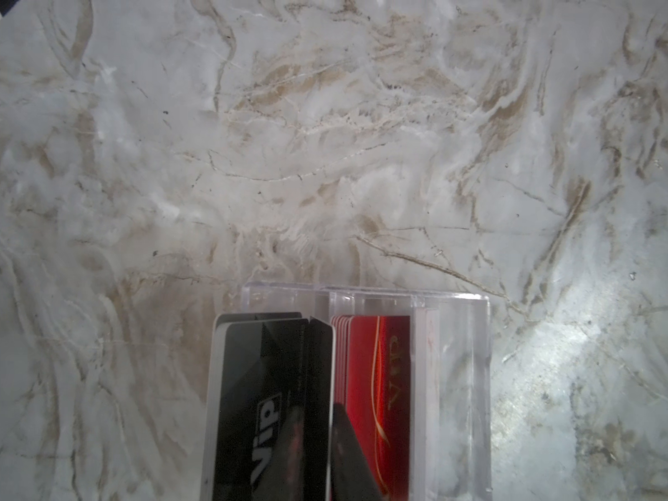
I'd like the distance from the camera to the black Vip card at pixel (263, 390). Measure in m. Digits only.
0.097
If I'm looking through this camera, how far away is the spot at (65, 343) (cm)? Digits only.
16.0
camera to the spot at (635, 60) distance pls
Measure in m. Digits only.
0.189
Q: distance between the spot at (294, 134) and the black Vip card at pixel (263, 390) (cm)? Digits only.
14.2
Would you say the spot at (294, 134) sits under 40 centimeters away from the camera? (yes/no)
yes
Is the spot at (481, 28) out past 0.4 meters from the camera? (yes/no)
no
